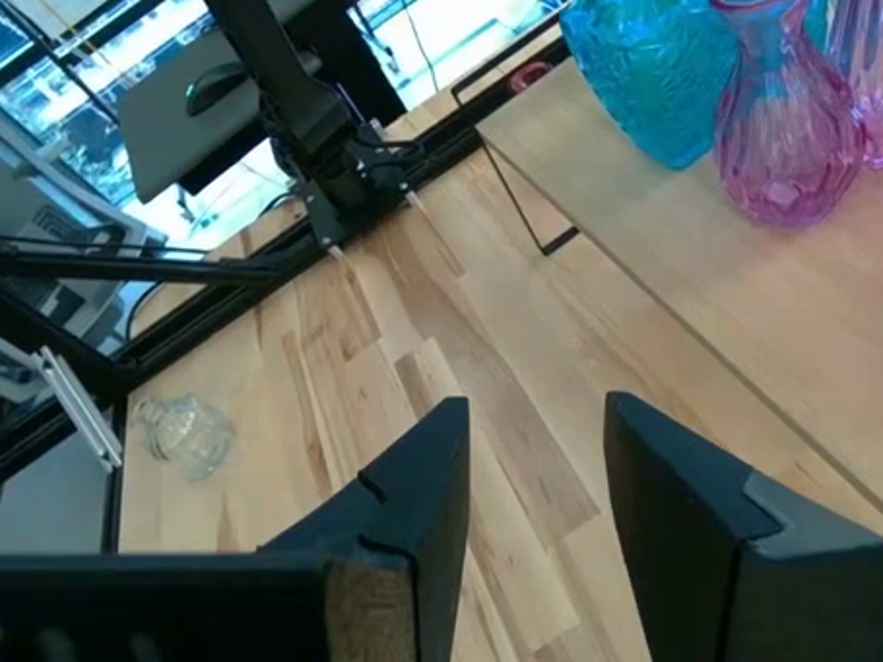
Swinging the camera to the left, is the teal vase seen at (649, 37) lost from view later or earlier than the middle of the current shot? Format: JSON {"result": "earlier"}
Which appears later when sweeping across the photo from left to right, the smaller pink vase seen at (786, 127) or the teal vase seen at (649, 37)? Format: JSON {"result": "the smaller pink vase"}
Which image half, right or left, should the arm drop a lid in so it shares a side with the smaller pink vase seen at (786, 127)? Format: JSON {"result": "right"}
